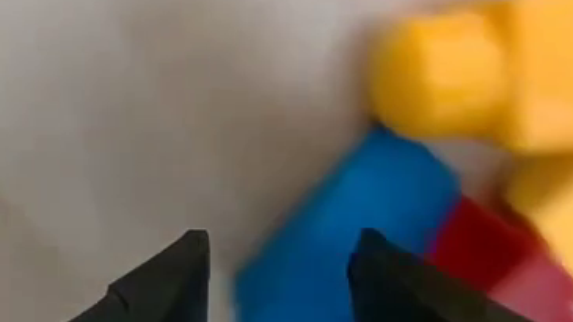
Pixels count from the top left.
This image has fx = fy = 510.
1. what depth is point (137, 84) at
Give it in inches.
4.7 inches.
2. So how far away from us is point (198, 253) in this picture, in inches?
3.6 inches.
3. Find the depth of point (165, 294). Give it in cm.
7.3 centimeters.
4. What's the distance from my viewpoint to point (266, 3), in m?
0.120 meters.
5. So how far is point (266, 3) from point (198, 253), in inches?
2.5 inches.
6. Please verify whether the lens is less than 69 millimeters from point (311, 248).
No.
